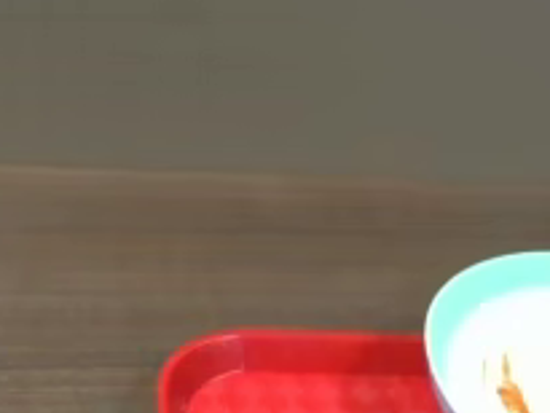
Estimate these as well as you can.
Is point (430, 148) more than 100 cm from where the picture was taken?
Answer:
no
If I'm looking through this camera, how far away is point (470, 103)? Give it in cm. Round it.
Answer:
63
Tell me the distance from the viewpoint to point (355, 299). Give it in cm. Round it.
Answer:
49
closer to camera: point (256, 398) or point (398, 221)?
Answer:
point (256, 398)
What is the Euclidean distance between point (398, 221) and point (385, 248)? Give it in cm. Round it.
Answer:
4
